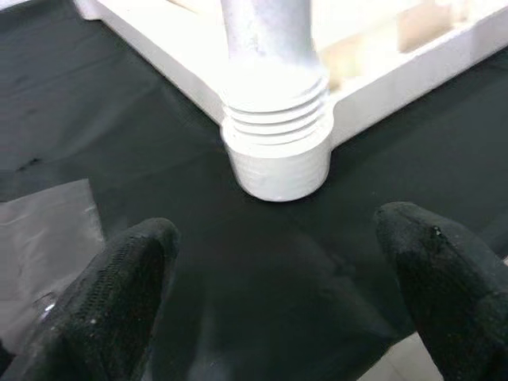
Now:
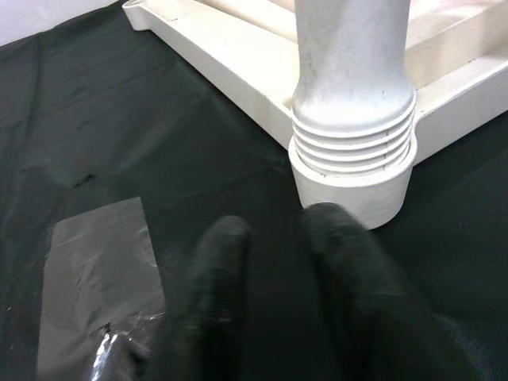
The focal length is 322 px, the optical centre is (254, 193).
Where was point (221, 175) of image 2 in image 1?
[167, 156]
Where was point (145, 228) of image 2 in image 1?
[92, 207]
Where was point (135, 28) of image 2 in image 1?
[85, 18]
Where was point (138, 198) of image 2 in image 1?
[86, 180]
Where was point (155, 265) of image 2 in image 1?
[101, 239]
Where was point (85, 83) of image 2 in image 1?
[29, 72]
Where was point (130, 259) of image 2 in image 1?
[76, 235]
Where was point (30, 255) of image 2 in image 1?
out of view
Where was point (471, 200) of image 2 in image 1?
[384, 173]
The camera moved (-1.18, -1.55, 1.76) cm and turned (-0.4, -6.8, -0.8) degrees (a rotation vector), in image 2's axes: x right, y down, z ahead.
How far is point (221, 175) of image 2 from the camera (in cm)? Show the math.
Match in image 1: (167, 156)
Lens distortion: small
Corrected for the turn = (167, 156) rotated by (0.4, 6.8, 0.8) degrees = (207, 154)
Disparity in y = 154 - 175 = -21 px
Pixels from centre = 154 - 193 = -39 px
Depth = (focal length * move down - pixels from centre * move ahead) / disparity = (322 * (-1.55) - (-39) * 1.76) / (-21) = (-499.1 - (-68.64)) / (-21) = -430.46 / (-21) = 20.5 cm
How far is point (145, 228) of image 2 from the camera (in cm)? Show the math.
Match in image 1: (92, 207)
Lens distortion: small
Corrected for the turn = (92, 207) rotated by (0.4, 6.8, 0.8) degrees = (137, 202)
Disparity in y = 202 - 228 = -26 px
Pixels from centre = 202 - 193 = 9 px
Depth = (focal length * move down - pixels from centre * move ahead) / disparity = (322 * (-1.55) - 9 * 1.76) / (-26) = (-499.1 - 15.84) / (-26) = -514.94 / (-26) = 19.8 cm
